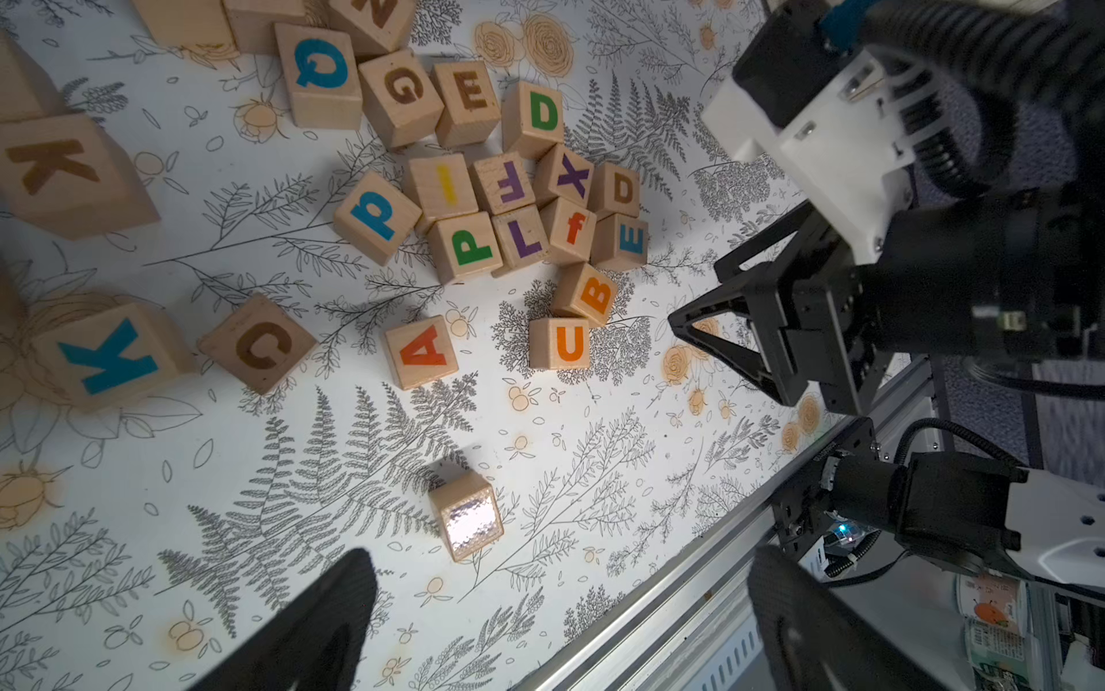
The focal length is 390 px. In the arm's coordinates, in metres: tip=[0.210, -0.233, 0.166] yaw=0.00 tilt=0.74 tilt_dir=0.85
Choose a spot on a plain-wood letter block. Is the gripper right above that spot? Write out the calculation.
Plain-wood letter block: at (420, 344)
Where the gripper would land: (425, 453)
Error right in the picture ≈ -0.009 m
Error up in the picture ≈ 0.057 m
Picture right, in the arm's axes = (cos(yaw), sin(yaw)) = (cos(0.00), sin(0.00)) = (1.000, 0.000)
Picture up, in the arm's axes = (-sin(yaw), cos(yaw)) = (0.000, 1.000)
Move = error right * picture right + error up * picture up = -0.009 * (1.000, 0.000) + 0.057 * (0.000, 1.000) = (-0.009, 0.057) m
New position = tip + move = (0.210, -0.233) + (-0.009, 0.057) = (0.201, -0.176) m
Distance to move = sqrt((-0.009)^2 + 0.057^2) = 0.058 m
Lined up (within 0.02 m)? 0.058 >= 0.02, so no
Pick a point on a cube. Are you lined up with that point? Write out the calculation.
Cube: at (404, 106)
Where the gripper would land: (425, 453)
Error right in the picture ≈ -0.019 m
Error up in the picture ≈ 0.168 m
Picture right, in the arm's axes = (cos(yaw), sin(yaw)) = (cos(0.00), sin(0.00)) = (1.000, 0.000)
Picture up, in the arm's axes = (-sin(yaw), cos(yaw)) = (0.000, 1.000)
Move = error right * picture right + error up * picture up = -0.019 * (1.000, 0.000) + 0.168 * (0.000, 1.000) = (-0.019, 0.168) m
New position = tip + move = (0.210, -0.233) + (-0.019, 0.168) = (0.191, -0.065) m
Distance to move = sqrt((-0.019)^2 + 0.168^2) = 0.169 m
Lined up (within 0.02 m)? 0.169 >= 0.02, so no
